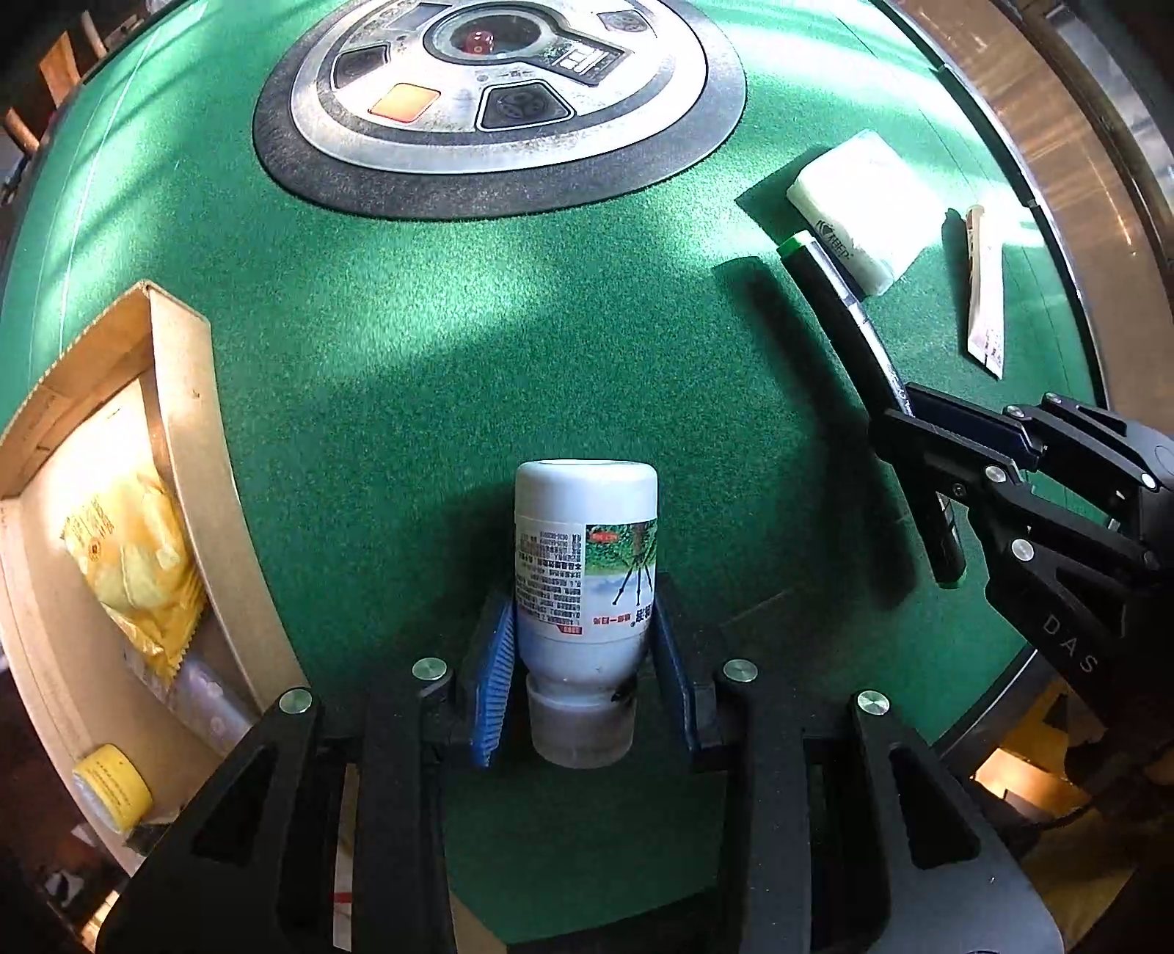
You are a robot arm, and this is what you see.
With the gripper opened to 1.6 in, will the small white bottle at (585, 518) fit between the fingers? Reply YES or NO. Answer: YES
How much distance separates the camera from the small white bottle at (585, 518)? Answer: about 8.5 cm
